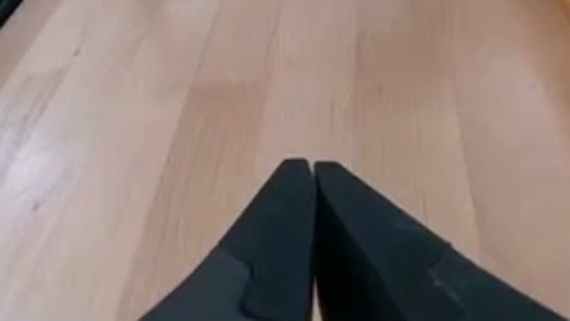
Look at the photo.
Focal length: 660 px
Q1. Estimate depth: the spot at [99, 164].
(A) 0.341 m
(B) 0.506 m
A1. A

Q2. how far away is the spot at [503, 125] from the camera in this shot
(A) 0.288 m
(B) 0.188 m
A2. A

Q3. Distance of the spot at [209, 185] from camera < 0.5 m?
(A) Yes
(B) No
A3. A

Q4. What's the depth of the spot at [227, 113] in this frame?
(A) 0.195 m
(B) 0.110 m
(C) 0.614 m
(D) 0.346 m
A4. D

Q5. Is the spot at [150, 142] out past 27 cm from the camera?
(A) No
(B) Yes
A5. B

